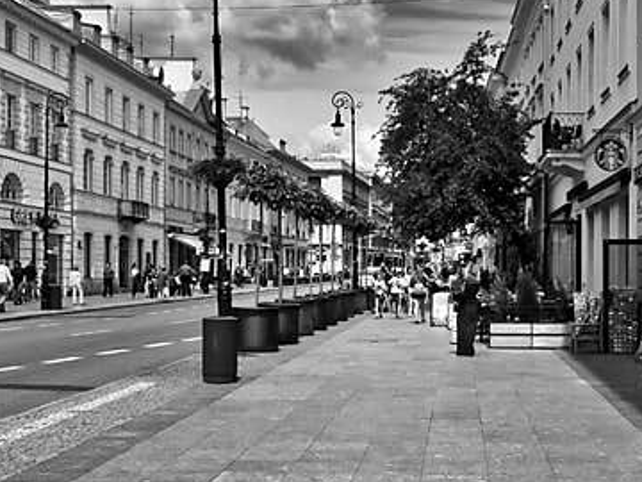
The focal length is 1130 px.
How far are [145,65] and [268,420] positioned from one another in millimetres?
72076

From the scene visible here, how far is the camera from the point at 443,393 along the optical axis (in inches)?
538

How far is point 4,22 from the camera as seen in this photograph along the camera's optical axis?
51656 mm

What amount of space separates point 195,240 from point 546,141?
52338 mm

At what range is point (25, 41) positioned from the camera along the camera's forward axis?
54160mm

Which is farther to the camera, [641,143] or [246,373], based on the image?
[641,143]

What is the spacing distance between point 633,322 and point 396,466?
12.5 m

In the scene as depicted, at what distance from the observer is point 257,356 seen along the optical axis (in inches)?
772

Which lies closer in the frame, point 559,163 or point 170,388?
point 170,388

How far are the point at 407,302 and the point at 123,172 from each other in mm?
32140

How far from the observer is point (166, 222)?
77.6 meters

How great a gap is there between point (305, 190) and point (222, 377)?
98.9 ft

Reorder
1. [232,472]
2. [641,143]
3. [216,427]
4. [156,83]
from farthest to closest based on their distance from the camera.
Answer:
[156,83], [641,143], [216,427], [232,472]

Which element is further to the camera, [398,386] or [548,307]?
[548,307]

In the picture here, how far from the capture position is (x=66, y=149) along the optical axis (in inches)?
2348

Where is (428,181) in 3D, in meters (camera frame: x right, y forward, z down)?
(3.19, 33.12, -1.75)

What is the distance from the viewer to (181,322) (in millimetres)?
33377

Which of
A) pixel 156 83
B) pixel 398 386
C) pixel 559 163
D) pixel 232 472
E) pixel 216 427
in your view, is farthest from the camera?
pixel 156 83

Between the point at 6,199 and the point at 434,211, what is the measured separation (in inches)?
1015

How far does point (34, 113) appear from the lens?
2186 inches

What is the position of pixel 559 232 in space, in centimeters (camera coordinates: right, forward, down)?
(811, 3799, -27)

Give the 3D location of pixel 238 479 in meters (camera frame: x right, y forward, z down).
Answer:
(-0.59, 8.19, 1.72)

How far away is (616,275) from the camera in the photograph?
76.6ft
